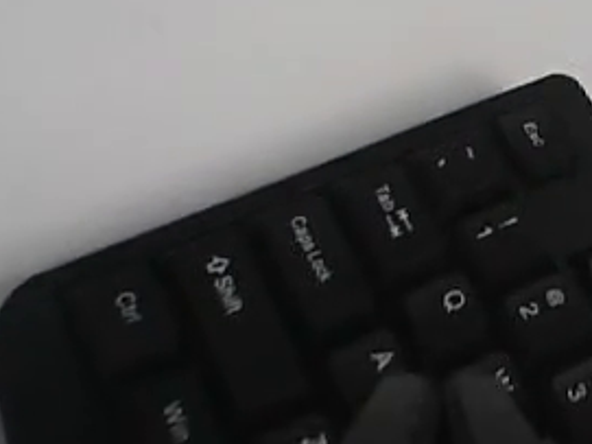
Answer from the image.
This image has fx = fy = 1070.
Prompt: The surface at (3, 167): more than 50 cm from the lens or not? True or false?
Response: False.

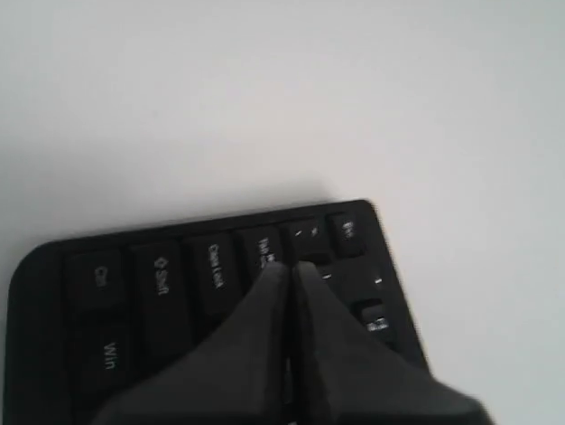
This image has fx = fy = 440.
Prompt: The surface at (244, 357): more than 10 cm from the lens or not? True or false?
Response: False.

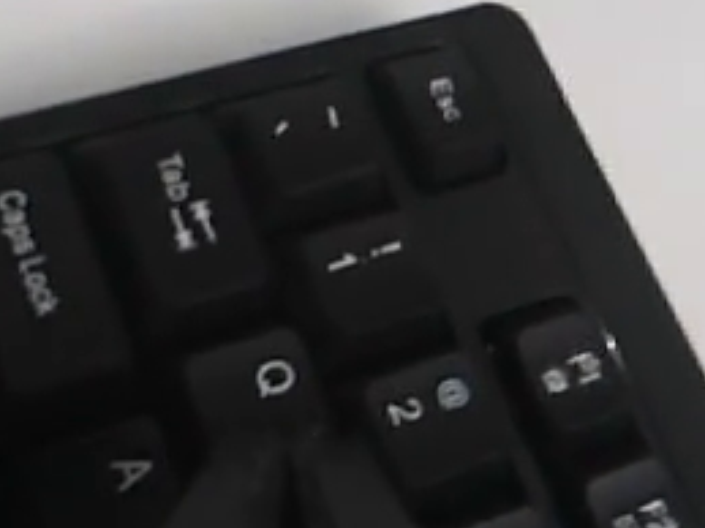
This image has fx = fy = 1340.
Prompt: The surface at (496, 450): more than 7 cm from the lens or not? True or false?
Response: True.

